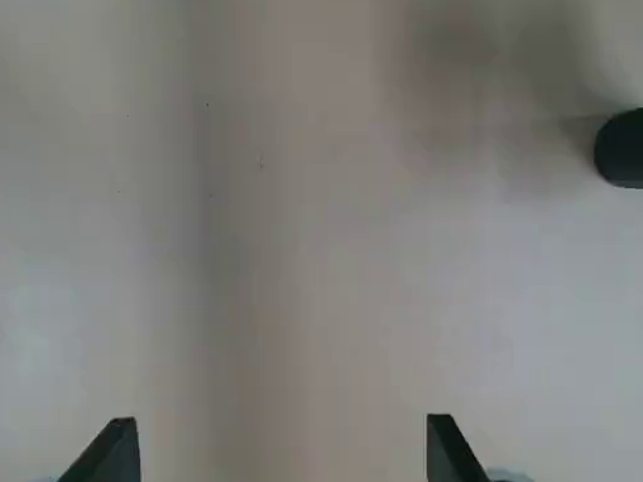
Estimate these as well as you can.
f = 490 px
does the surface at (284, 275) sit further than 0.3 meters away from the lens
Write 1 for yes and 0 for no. 1
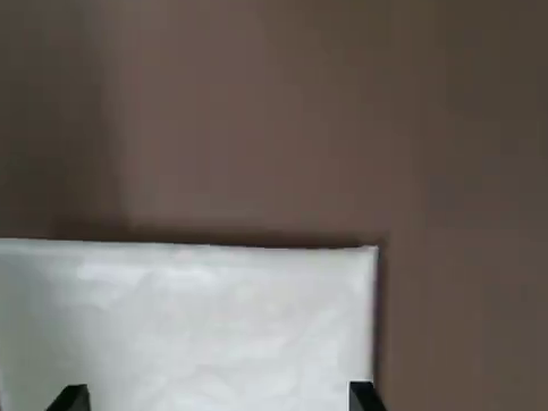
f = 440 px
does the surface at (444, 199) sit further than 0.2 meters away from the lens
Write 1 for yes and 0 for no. 1
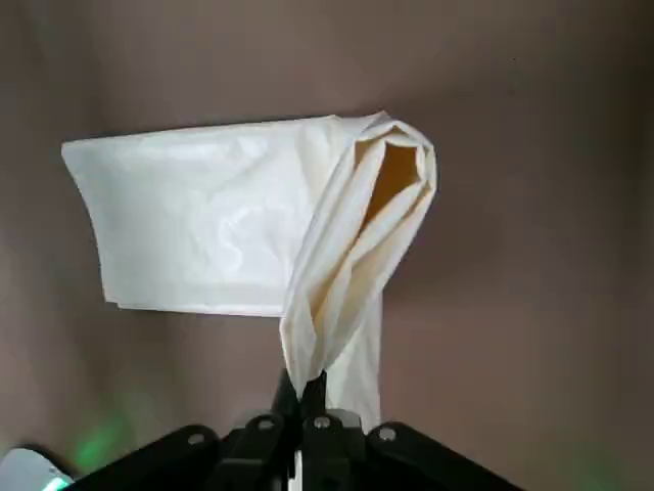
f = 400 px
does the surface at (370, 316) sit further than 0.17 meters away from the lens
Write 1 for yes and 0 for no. 1
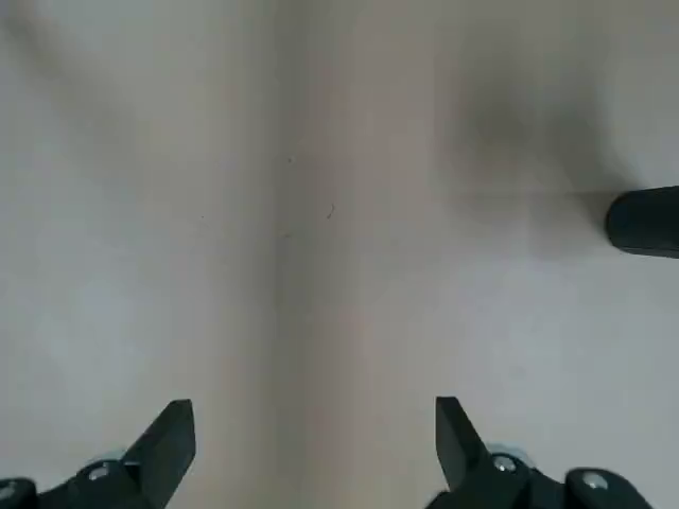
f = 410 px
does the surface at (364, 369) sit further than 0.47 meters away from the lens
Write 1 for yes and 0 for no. 1
